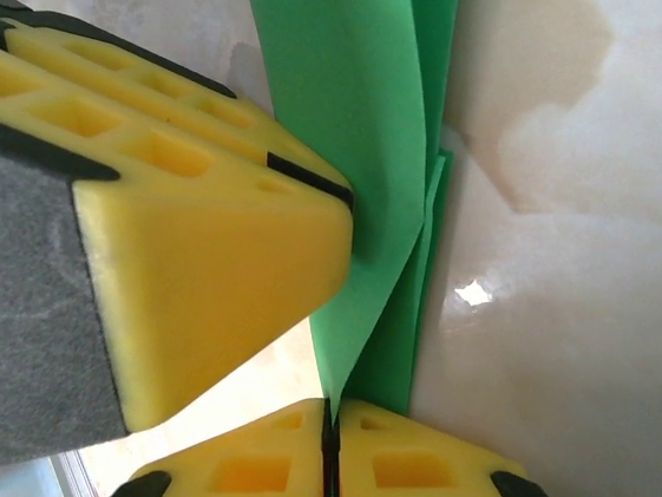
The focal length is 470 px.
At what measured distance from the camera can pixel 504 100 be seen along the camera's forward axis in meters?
0.065

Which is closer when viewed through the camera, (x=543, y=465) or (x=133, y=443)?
(x=543, y=465)

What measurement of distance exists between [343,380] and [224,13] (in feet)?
0.280

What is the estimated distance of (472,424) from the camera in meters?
0.077

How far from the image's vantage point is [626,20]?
0.054 meters

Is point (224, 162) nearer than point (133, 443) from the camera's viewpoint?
Yes

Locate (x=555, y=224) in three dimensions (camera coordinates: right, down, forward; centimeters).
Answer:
(3.1, -0.3, 6.3)

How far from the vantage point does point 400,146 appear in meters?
0.071

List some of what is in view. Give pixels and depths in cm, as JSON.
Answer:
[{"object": "layered paper", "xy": [354, 100], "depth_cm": 7.6}]

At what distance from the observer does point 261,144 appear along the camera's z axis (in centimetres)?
7.8

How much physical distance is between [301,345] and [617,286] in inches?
2.59

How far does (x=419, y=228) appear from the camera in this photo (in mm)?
72

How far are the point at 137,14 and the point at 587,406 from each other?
14.7cm

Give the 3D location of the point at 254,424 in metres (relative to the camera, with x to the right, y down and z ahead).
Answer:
(-0.013, 0.030, 0.079)

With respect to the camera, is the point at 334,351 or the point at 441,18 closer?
the point at 441,18

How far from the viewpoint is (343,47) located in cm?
7.5

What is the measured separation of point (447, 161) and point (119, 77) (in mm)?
55

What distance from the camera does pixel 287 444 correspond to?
72 millimetres
